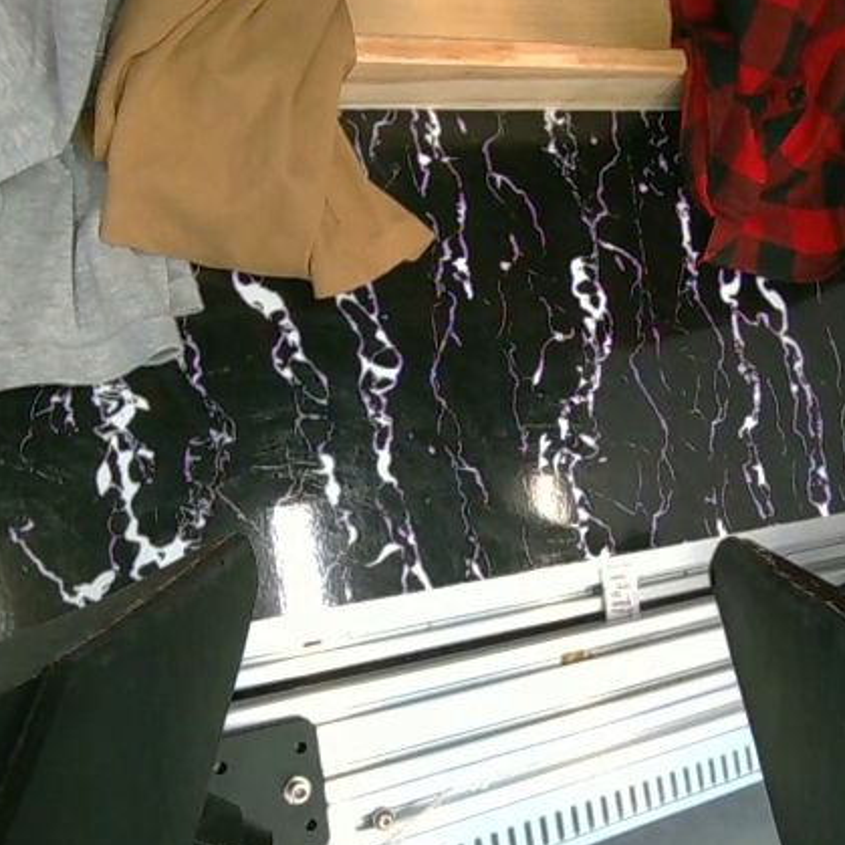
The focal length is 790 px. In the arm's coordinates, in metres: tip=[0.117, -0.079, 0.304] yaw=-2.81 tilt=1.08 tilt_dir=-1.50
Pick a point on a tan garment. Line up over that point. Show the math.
Tan garment: at (236, 174)
Spot straight below the gripper: (247, 571)
Gap right in the image ~ -0.025 m
Gap up in the image ~ 0.191 m
Image right, in the arm's axes = (cos(yaw), sin(yaw)) = (cos(-2.81), sin(-2.81)) = (-0.946, -0.326)
Image up, in the arm's axes = (-sin(yaw), cos(yaw)) = (0.326, -0.946)
Move = gap right * image right + gap up * image up = -0.025 * (-0.946, -0.326) + 0.191 * (0.326, -0.946) = (0.086, -0.173) m
New position = tip + move = (0.117, -0.079) + (0.086, -0.173) = (0.203, -0.252) m
Distance to move = sqrt(0.086**2 + (-0.173)**2) = 0.193 m
Lined up already (within 0.02 m)? 0.193 >= 0.02, so no
